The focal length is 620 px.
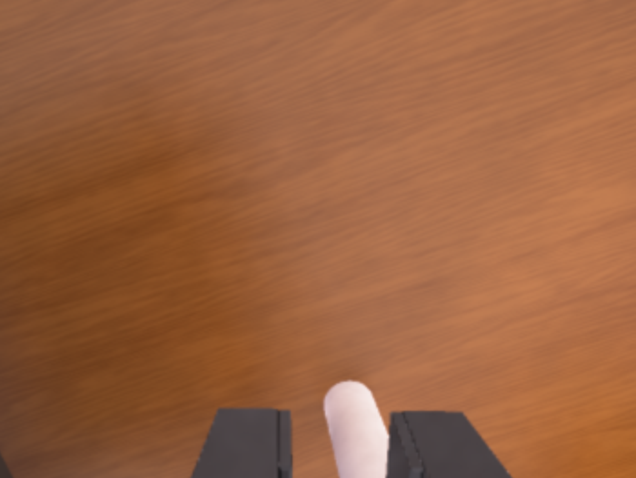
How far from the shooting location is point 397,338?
1.09 metres

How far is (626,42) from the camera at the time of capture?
3.380ft

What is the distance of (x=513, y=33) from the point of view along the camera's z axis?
1.01 meters

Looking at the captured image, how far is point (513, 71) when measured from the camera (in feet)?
3.35

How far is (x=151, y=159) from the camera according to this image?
0.99 meters

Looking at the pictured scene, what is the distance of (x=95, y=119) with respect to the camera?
0.97 metres

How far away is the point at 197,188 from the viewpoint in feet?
3.31

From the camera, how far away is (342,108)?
3.303ft
